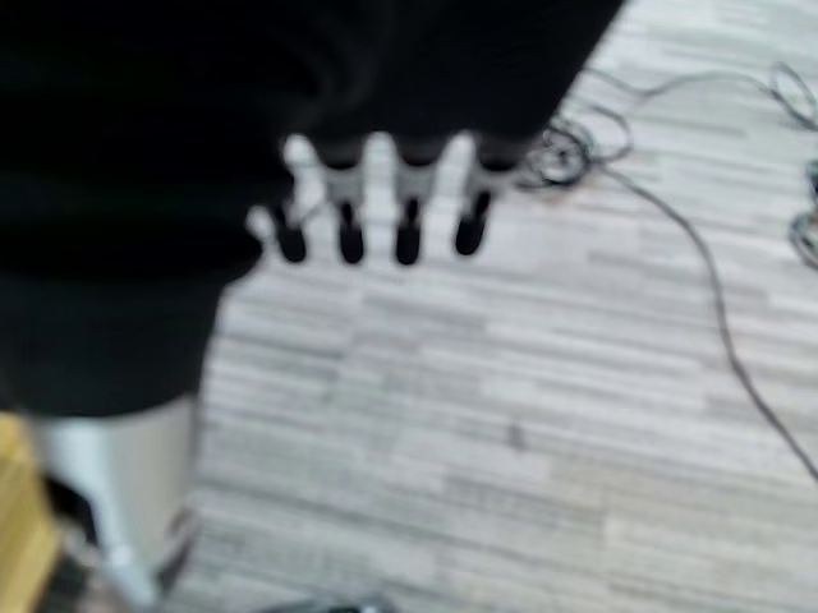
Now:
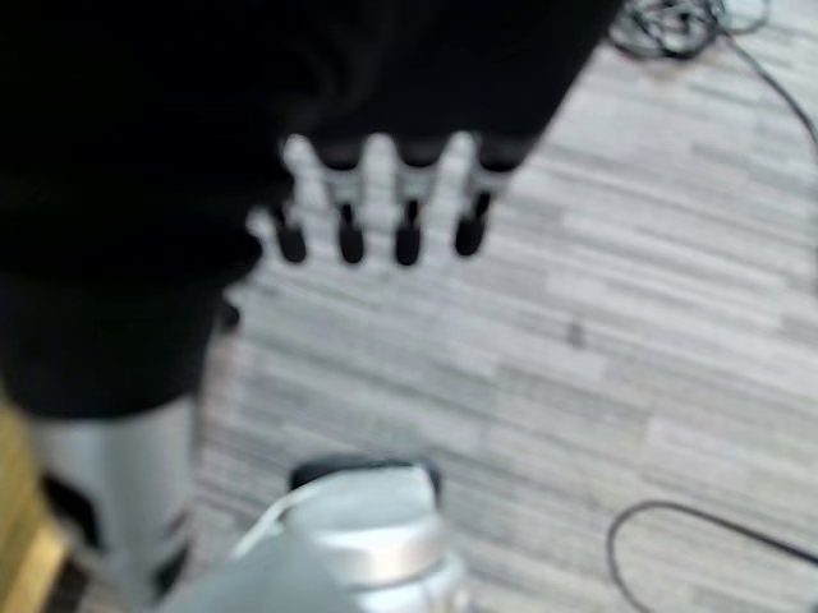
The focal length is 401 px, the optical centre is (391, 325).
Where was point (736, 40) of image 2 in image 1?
[609, 165]
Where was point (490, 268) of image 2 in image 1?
[425, 379]
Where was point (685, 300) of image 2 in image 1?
[612, 391]
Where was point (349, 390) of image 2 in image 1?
[293, 525]
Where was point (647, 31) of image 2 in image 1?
[531, 167]
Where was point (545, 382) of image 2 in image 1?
[494, 491]
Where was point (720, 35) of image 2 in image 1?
[594, 163]
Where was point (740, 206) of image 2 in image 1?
[642, 300]
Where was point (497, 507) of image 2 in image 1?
out of view
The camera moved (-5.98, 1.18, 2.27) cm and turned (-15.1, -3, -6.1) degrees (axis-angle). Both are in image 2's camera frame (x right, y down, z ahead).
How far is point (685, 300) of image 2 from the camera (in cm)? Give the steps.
Match in image 1: (612, 391)
Lens distortion: small
With the camera's turn undone = (612, 391) rotated by (15.1, 3, 6.1) degrees = (634, 310)
Disparity in x = 634 - 685 = -51 px
Pixels from centre = 634 - 391 = 243 px
Depth = (focal length · move right - pixels from centre · move ahead) / disparity = (401 · (-5.98) - 243 · 2.27) / (-51) = (-2397.98 - 551.61) / (-51) = -2949.59 / (-51) = 57.8 cm
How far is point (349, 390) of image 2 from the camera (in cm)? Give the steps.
Match in image 1: (293, 525)
Lens distortion: small
With the camera's turn undone = (293, 525) rotated by (15.1, 3, 6.1) degrees = (309, 396)
Disparity in x = 309 - 349 = -40 px
Pixels from centre = 309 - 391 = -82 px
Depth = (focal length · move right - pixels from centre · move ahead) / disparity = (401 · (-5.98) - (-82) · 2.27) / (-40) = (-2397.98 - (-186.14)) / (-40) = -2211.84 / (-40) = 55.3 cm
